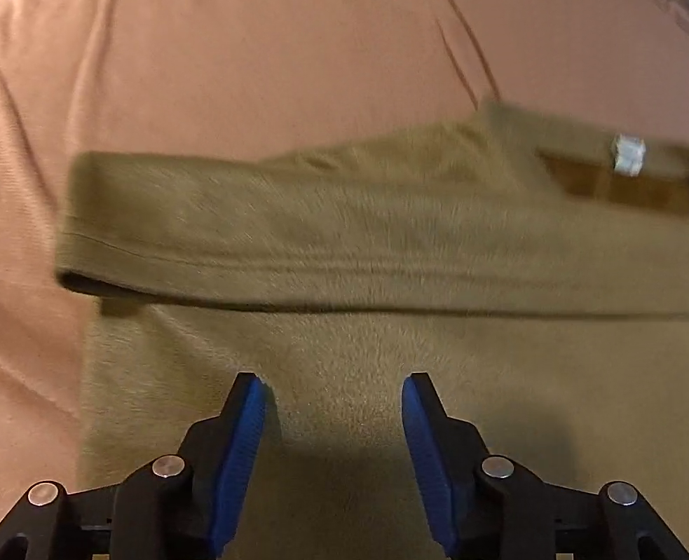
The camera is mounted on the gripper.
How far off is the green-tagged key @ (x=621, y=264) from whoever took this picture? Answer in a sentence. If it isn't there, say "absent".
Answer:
absent
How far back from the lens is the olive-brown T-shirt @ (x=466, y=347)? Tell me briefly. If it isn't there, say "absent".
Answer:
Close to 0.146 meters.
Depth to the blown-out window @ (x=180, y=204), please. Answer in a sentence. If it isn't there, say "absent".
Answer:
absent
